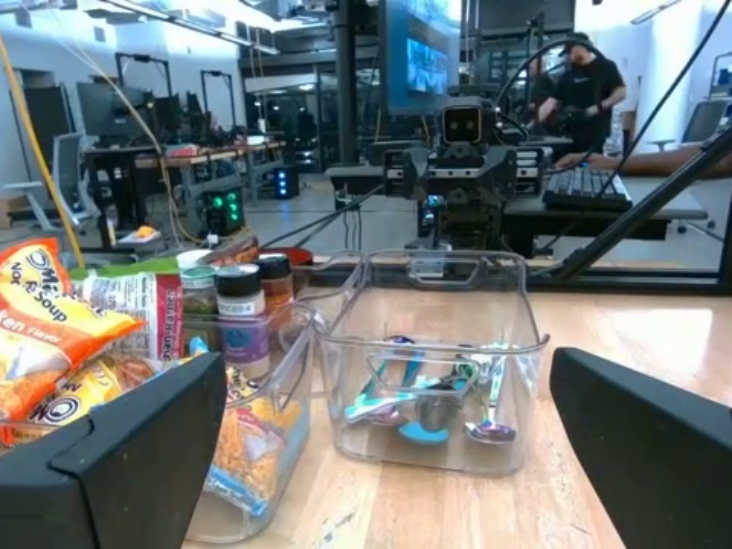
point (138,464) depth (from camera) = 6.8 cm
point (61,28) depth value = 471.2 cm
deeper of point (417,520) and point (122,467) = point (417,520)
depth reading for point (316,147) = 531.4 cm
